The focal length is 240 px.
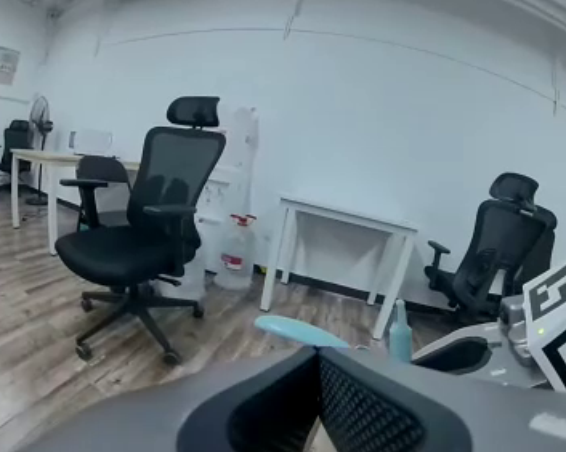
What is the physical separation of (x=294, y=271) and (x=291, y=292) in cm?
22.0

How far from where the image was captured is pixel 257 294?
1.74m

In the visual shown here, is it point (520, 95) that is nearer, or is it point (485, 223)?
point (485, 223)

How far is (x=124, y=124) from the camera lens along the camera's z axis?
2.31 meters

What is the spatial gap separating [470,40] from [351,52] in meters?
1.03

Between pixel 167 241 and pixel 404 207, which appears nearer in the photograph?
pixel 167 241

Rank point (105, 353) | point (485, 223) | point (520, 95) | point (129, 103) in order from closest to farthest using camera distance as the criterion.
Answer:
point (105, 353), point (485, 223), point (520, 95), point (129, 103)

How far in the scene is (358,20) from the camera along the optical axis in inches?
62.76

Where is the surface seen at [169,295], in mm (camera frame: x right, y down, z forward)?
(-689, 412, 1376)

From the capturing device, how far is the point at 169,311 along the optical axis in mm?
1310

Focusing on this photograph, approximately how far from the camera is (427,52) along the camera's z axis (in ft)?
4.88

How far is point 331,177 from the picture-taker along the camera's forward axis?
183.9 cm

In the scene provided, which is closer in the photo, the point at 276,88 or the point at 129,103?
the point at 276,88

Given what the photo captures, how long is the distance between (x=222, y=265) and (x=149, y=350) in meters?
0.83

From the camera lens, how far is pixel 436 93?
1520mm

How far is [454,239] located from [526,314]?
75.22 inches

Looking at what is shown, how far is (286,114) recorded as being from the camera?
6.097 ft

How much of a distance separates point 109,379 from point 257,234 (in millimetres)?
1483

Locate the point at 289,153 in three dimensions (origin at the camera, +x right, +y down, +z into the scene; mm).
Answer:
(45, -585, 1898)

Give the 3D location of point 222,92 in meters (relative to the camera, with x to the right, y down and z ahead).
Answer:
(-0.551, -1.170, 1.976)

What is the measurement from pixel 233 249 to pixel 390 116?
1.54 meters

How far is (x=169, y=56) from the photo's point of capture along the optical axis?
2.08 meters

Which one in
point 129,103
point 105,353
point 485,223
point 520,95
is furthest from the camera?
point 129,103
